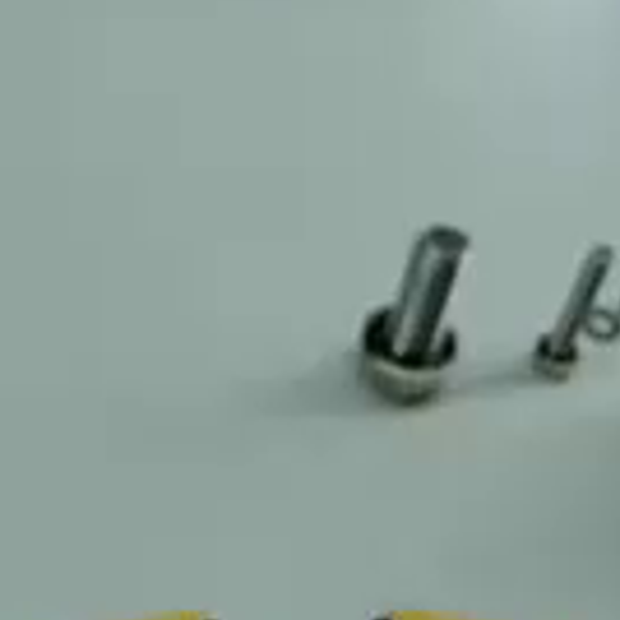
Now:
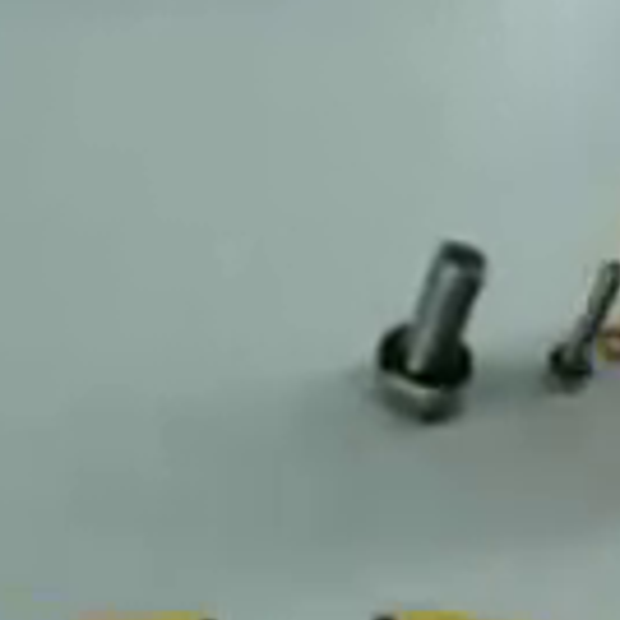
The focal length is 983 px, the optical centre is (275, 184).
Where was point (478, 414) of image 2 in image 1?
[463, 396]
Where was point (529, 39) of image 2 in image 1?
[511, 20]
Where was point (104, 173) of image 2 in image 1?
[87, 162]
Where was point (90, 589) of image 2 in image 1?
[82, 581]
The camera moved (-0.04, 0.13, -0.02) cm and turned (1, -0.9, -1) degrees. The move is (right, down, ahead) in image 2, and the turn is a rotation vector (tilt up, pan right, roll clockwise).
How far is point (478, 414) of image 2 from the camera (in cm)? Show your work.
Same point in image 1: (463, 396)
Lens distortion: too large to triangulate
Depth by eye ≈ 36.1 cm
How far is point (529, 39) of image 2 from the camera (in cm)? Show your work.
Same point in image 1: (511, 20)
Lens distortion: too large to triangulate
Depth by eye ≈ 60.9 cm
